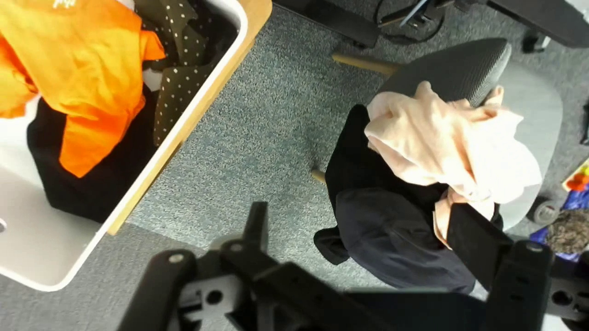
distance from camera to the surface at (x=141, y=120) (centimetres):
40
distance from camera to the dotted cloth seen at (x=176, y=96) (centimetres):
39
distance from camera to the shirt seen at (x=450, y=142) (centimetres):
37
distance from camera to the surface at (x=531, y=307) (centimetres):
8
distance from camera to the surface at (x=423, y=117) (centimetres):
39
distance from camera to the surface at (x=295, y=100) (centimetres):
110
